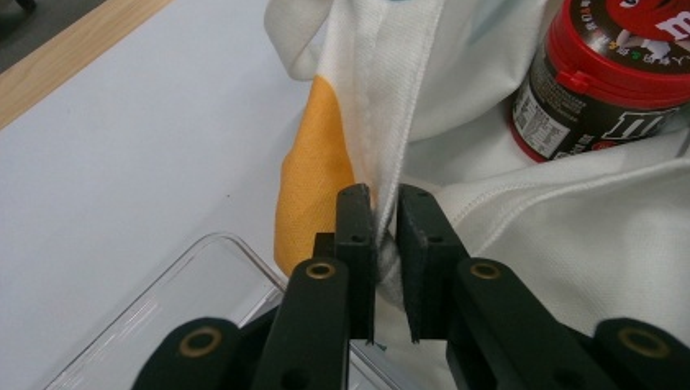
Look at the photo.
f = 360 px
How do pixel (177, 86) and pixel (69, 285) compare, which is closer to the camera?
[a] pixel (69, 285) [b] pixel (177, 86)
[a]
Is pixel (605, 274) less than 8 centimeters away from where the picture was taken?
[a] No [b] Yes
[a]
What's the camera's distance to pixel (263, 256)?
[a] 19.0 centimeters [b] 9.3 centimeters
[a]
